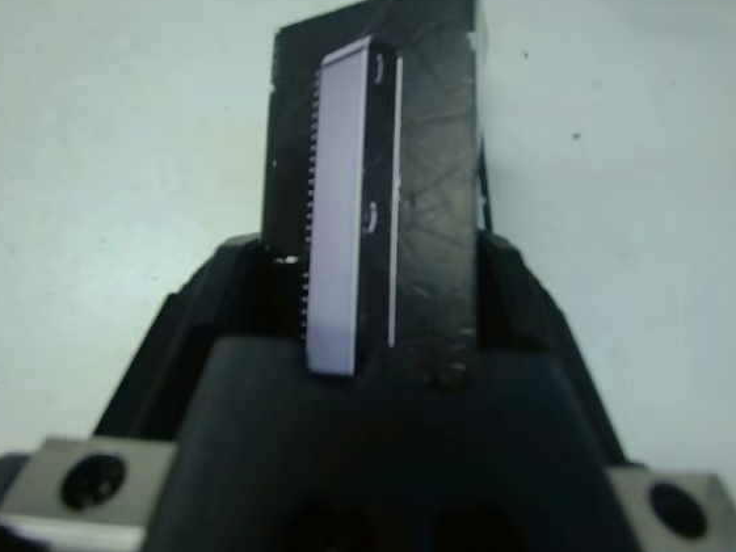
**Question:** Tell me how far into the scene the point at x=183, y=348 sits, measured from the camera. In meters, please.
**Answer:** Around 0.070 meters.

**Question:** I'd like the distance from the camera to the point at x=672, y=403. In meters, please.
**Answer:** Around 0.129 meters.

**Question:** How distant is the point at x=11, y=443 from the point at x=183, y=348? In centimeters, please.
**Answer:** Around 10.2 centimeters.

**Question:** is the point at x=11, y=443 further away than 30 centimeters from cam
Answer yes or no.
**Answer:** No.

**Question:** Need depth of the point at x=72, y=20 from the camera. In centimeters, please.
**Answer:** Around 17.2 centimeters.

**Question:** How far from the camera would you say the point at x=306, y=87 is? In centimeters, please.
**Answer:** Around 10.4 centimeters.

